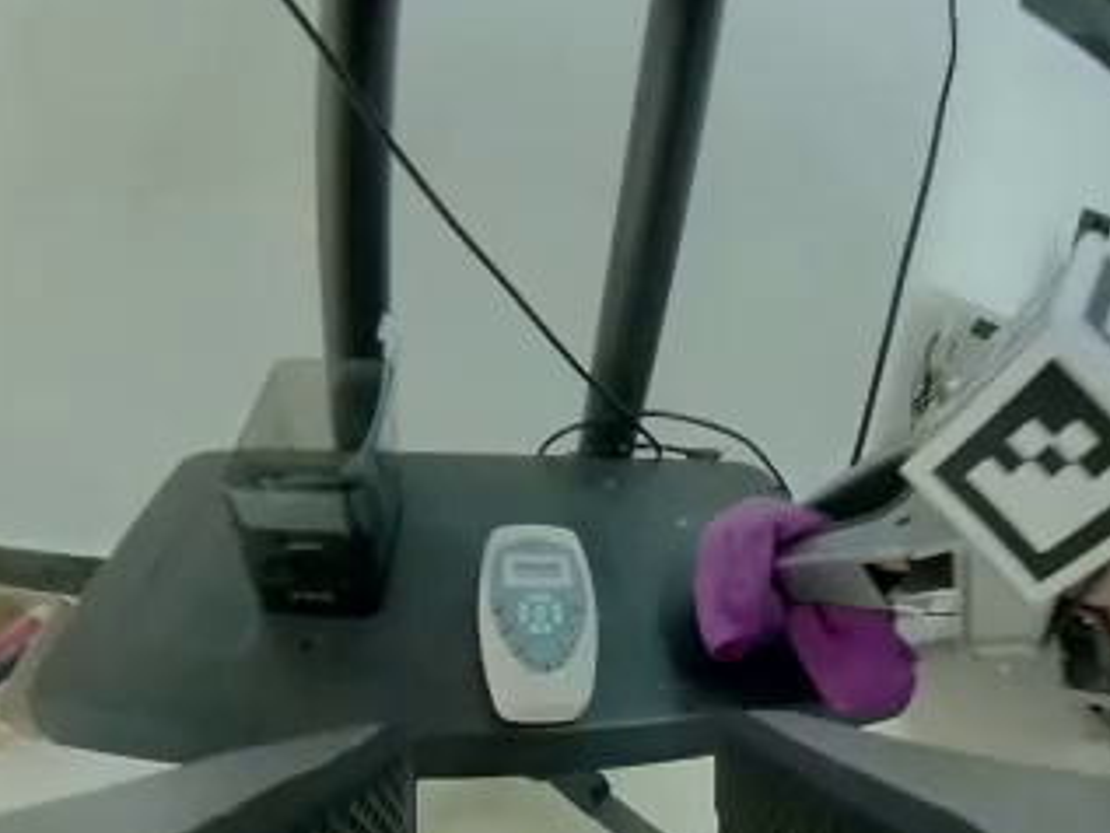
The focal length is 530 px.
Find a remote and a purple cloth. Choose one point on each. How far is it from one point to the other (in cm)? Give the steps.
Remote: pixel (540, 610), depth ~ 25.1 cm
Purple cloth: pixel (859, 663), depth ~ 24.7 cm
Offset across the image ~ 16.9 cm
Depth offset = 25.1 - 24.7 = 0.4 cm
Total distance = sqrt(offset across the image**2 + depth offset**2) = sqrt(16.9**2 + 0.4**2) = 16.9 cm
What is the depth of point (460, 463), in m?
0.39
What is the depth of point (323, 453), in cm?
24.2
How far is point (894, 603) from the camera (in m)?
0.21
